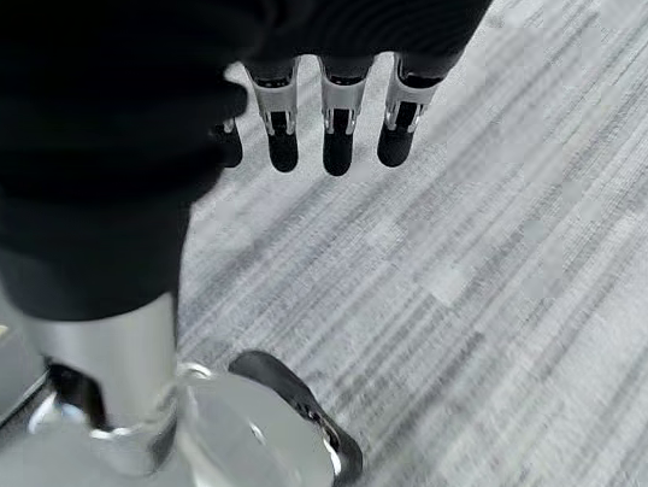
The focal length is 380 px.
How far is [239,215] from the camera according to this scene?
0.565 metres

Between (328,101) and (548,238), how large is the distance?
500 mm

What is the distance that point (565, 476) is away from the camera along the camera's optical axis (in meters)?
0.443

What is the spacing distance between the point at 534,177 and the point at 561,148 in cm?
6.5

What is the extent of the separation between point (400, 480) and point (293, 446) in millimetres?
298

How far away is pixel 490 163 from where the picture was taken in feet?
1.894

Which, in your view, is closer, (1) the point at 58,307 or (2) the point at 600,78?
(1) the point at 58,307

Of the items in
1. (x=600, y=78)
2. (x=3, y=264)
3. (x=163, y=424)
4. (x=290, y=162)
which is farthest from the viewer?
(x=600, y=78)

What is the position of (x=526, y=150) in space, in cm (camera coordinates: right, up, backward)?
(30.1, 13.8, -58.1)

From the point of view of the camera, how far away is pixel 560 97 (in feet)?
1.995

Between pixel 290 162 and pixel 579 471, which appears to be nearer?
pixel 290 162

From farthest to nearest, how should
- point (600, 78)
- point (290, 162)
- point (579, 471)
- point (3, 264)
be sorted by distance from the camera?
1. point (600, 78)
2. point (579, 471)
3. point (290, 162)
4. point (3, 264)

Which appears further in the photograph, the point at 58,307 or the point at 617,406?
the point at 617,406

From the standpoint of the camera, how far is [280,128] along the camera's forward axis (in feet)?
0.523

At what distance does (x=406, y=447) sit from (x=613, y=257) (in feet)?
1.220

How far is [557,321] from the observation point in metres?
0.497

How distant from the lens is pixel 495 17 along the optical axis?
26.15 inches

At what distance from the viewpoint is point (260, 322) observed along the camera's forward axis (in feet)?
1.660

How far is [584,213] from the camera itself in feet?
1.780

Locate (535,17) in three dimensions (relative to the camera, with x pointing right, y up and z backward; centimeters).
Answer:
(35.4, 37.9, -66.4)

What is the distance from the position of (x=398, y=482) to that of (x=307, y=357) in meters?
0.180

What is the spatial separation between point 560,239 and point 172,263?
583 mm

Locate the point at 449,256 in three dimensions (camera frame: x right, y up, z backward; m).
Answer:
(0.174, -0.018, -0.532)
